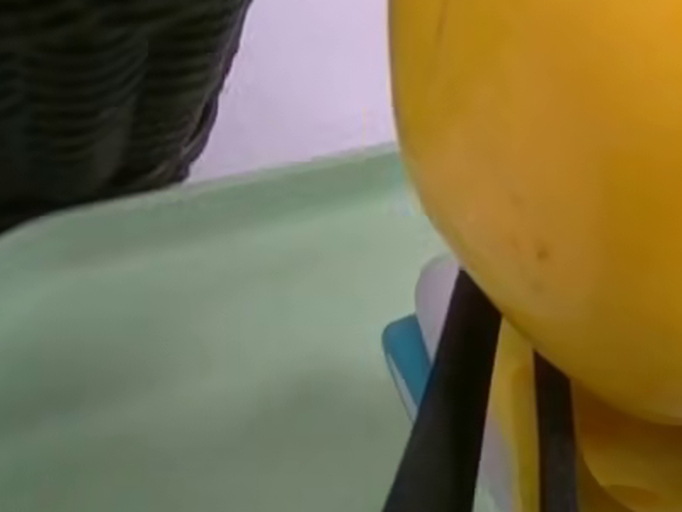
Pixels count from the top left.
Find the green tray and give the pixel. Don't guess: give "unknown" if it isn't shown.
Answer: (140,366)
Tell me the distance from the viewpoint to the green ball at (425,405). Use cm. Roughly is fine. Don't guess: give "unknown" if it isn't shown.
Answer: unknown
